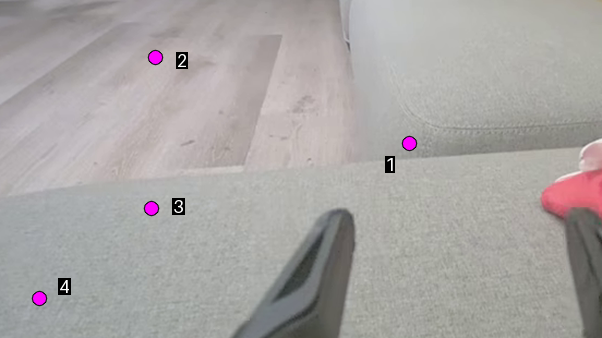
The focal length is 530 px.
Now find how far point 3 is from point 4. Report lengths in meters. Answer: 0.090
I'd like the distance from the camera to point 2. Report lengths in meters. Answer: 2.099
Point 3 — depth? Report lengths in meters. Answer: 0.380
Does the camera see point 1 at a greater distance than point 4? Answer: Yes
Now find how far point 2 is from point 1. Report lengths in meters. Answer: 1.666
